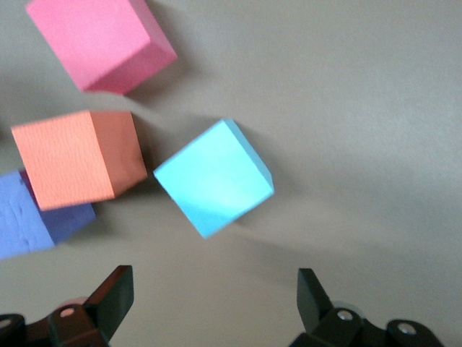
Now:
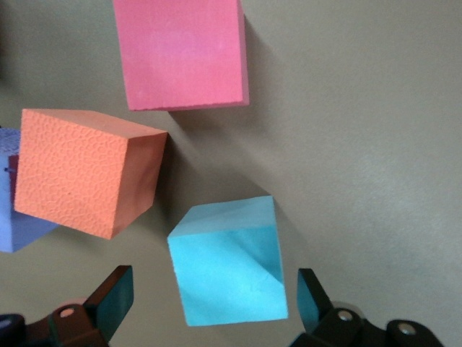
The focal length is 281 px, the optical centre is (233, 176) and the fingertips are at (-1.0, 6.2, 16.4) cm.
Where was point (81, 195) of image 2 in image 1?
[78, 171]
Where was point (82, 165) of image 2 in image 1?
[68, 148]
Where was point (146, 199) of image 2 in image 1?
[137, 167]
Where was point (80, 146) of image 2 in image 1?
[60, 135]
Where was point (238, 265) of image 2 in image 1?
[219, 171]
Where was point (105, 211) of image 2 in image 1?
[100, 173]
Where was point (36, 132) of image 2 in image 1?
[28, 142]
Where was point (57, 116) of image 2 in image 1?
[36, 123]
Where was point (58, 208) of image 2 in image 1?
[68, 191]
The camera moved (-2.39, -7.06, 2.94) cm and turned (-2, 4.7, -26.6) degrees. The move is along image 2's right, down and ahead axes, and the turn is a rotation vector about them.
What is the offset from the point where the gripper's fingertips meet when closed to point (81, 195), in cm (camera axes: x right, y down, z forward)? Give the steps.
Match in image 1: (78, 171)
Lens distortion: small
Without the rotation = (78, 171) rotated by (2, -4.7, 26.6) degrees = (69, 83)
Disparity in y = 83 − 195 = -112 px
Pixels from centre = 83 − 176 = -93 px
Depth = (focal length × move down − pixels from centre × move ahead) ÷ disparity = (281 × (-7.06) − (-93) × 2.94) ÷ (-112) = (-1983.86 − (-273.42)) ÷ (-112) = -1710.44 ÷ (-112) = 15.3 cm
Right of the camera = (x − centre x) × depth ÷ focal length = (81 − 233) × 15.3 ÷ 281 = -8.3 cm
Down from the camera = (y − centre y) × depth ÷ focal length = (195 − 176) × 15.3 ÷ 281 = 1.0 cm
Offset = (right, down, depth) − fingertips = (-8.3, 1.0, 15.3) − (-1.0, 6.2, 16.4) = (-7.3, -5.2, -1.1) cm
Between the fingers? no
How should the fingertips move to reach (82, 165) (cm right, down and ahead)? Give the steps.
Match in image 1: (68, 148)
Lens distortion: small
Without the rotation = (68, 148) rotated by (2, -4.7, 26.6) degrees = (69, 56)
Disparity in y = 56 − 165 = -109 px
Pixels from centre = 56 − 176 = -120 px
Depth = (focal length × move down − pixels from centre × move ahead) ÷ disparity = (281 × (-7.06) − (-120) × 2.94) ÷ (-109) = (-1983.86 − (-352.8)) ÷ (-109) = -1631.06 ÷ (-109) = 15.0 cm
Right of the camera = (x − centre x) × depth ÷ focal length = (82 − 233) × 15.0 ÷ 281 = -8.1 cm
Down from the camera = (y − centre y) × depth ÷ focal length = (165 − 176) × 15.0 ÷ 281 = -0.6 cm
Offset = (right, down, depth) − fingertips = (-8.1, -0.6, 15.0) − (-1.0, 6.2, 16.4) = (-7.1, -6.8, -1.4) cm
Between the fingers? no
